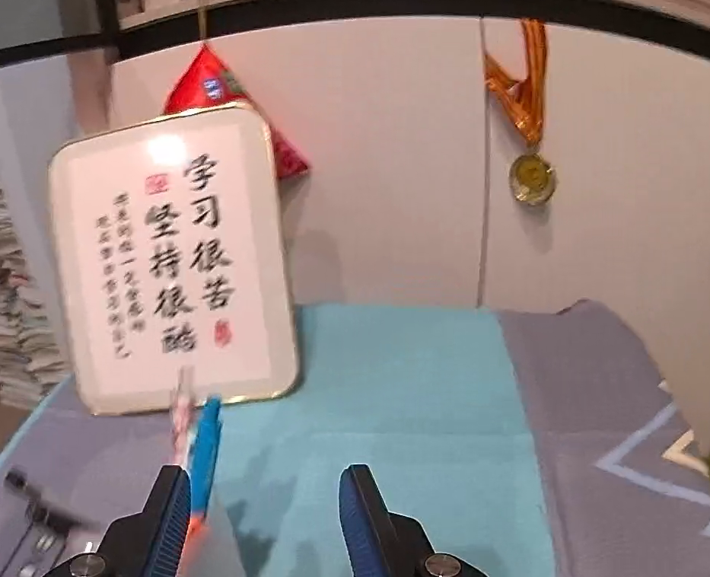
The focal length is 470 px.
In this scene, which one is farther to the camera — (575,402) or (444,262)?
(444,262)

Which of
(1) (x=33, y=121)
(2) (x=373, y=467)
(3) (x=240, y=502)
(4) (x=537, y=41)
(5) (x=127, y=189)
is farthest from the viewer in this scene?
(1) (x=33, y=121)

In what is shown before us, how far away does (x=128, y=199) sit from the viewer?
34.6 centimetres

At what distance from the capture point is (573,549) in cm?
23.7

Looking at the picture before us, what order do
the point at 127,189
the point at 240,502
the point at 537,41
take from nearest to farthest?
1. the point at 240,502
2. the point at 127,189
3. the point at 537,41

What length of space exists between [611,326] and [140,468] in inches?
18.66

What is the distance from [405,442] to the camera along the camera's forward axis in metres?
0.326

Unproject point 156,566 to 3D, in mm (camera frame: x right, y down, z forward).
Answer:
(-34, 50, 68)

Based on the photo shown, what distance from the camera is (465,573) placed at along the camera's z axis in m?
0.076

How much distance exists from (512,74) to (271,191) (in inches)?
13.98

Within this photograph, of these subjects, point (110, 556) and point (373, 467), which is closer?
point (110, 556)

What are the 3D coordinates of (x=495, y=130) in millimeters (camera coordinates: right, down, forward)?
(181, -199, 549)

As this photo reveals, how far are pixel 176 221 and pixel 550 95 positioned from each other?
459 mm

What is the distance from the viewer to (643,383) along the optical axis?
1.212ft

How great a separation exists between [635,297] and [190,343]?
600 mm

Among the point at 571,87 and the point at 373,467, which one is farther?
the point at 571,87

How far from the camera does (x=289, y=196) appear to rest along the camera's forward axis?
0.638m

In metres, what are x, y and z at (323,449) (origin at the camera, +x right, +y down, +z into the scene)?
(-0.021, 0.115, 0.322)

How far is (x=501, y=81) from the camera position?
51.2 cm

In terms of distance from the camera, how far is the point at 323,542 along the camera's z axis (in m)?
0.252

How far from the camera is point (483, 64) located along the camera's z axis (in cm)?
51.3

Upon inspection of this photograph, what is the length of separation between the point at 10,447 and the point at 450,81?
61.3 centimetres

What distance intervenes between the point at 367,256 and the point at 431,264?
89 millimetres
